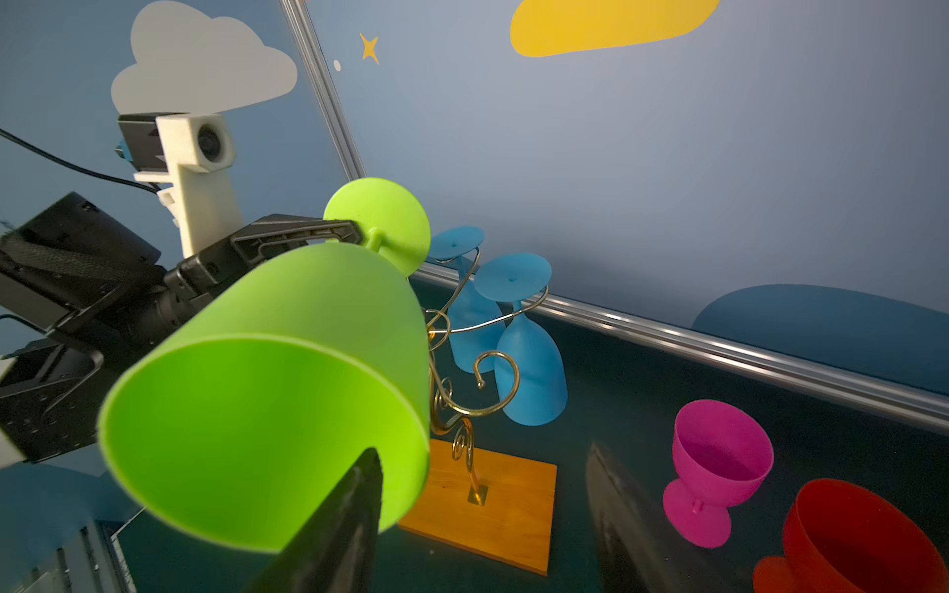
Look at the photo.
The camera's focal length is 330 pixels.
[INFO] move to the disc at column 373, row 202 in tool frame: left by 0.072 m; up by 0.022 m; forward by 0.174 m
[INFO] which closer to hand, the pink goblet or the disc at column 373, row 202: disc
